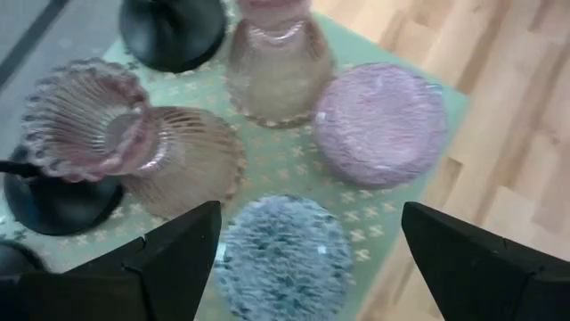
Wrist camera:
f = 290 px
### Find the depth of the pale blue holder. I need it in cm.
around 12.6 cm

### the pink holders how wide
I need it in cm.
around 6.2 cm

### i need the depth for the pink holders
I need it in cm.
around 13.5 cm

